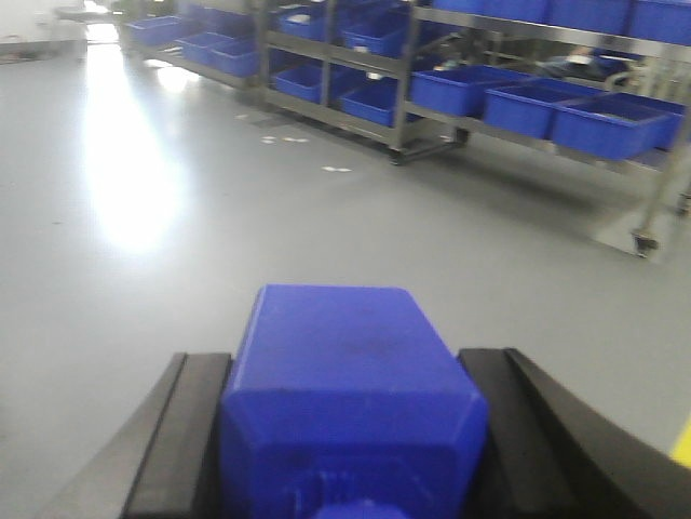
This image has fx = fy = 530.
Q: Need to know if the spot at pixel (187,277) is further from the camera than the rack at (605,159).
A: No
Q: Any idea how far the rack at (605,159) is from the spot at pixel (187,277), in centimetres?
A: 173.9 cm
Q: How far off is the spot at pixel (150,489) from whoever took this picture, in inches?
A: Estimated at 2.9 in.
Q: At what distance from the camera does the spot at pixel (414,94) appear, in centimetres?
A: It's roughly 286.2 cm from the lens.
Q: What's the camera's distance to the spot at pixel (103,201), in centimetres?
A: That's 244.5 cm.
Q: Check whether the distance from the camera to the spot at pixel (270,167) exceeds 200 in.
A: No
